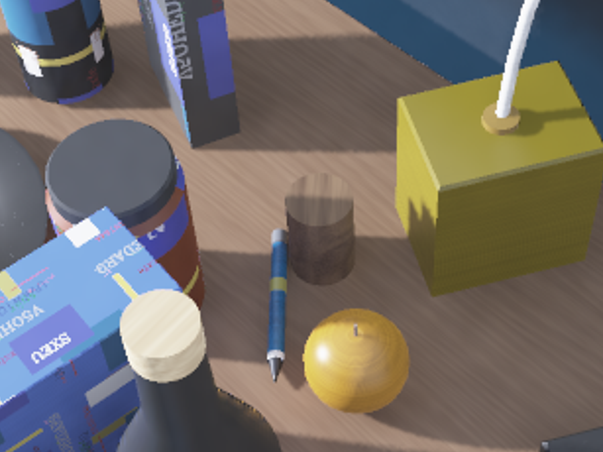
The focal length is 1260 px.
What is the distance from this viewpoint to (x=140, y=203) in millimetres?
709

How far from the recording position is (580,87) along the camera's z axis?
3.117 ft

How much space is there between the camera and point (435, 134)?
76.0 cm

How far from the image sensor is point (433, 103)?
2.544 ft

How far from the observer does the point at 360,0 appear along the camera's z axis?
110.0 cm

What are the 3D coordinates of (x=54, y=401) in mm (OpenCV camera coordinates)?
(-113, 80, 570)

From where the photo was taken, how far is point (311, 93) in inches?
36.97

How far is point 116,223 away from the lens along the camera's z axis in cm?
60.4

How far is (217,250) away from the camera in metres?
0.855

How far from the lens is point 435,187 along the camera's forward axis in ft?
2.430
